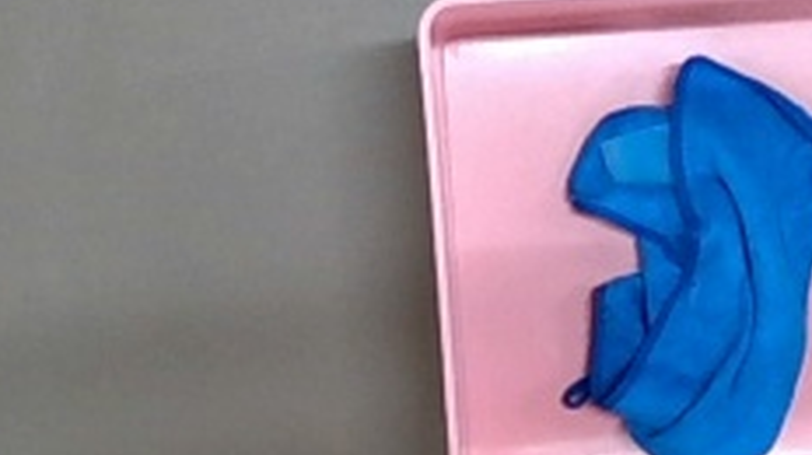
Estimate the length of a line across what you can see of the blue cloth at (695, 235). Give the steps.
Real size ≈ 17.4 cm
Opposite edges: (637, 442), (742, 75)
Apparent size = √((742 − 637)² + (442 − 75)²) = 382 px
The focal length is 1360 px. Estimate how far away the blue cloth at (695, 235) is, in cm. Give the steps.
Depth = focal length × real size ÷ apparent size = 1360 × 17.4 ÷ 382 = 61.9 cm
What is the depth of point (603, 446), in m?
0.65
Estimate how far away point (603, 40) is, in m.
0.63
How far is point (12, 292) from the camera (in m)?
0.64
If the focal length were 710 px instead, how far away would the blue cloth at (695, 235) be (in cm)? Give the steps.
Depth = focal length × real size ÷ apparent size = 710 × 17.4 ÷ 382 = 32.3 cm
